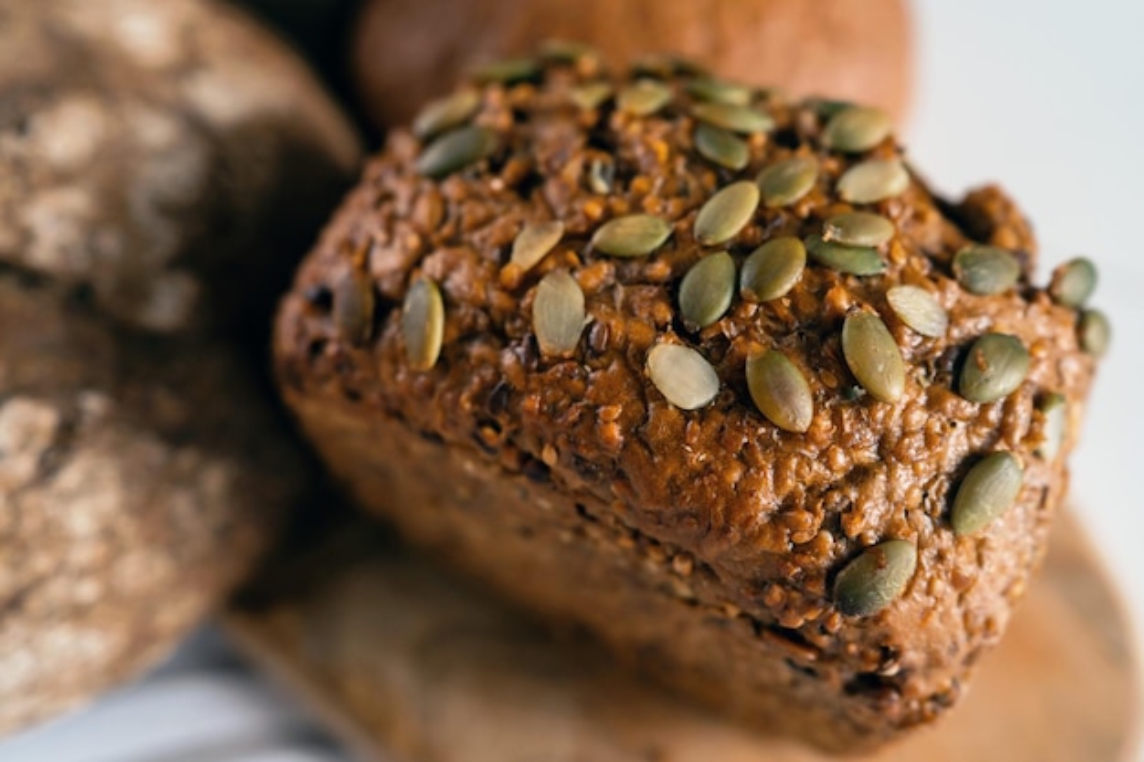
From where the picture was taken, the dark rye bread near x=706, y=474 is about 243 mm away.
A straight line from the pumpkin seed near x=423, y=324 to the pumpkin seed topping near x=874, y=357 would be 65 mm long.
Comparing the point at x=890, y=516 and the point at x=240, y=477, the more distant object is the point at x=240, y=477.
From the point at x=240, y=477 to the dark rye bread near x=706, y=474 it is 103 mm.
